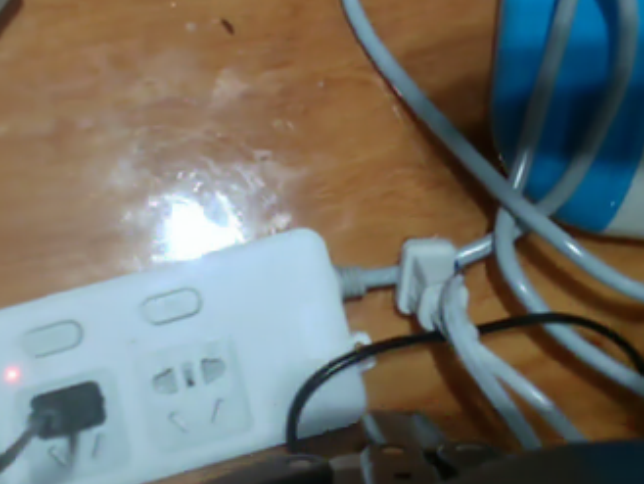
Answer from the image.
[request] At what distance from the camera does point x=437, y=294 appear?
(a) 299 mm (b) 529 mm
[reply] a
[request] What's the distance to point x=374, y=363 from the camera position?
(a) 1285 mm (b) 171 mm (c) 656 mm (d) 335 mm
[reply] d
[request] Which is closer to the camera if you compare point x=198, y=73 and the long white rectangular power strip seen at x=122, y=351?
(a) the long white rectangular power strip seen at x=122, y=351 (b) point x=198, y=73
[reply] a
[request] i need the depth for point x=257, y=249
(a) 669 mm (b) 306 mm
[reply] b
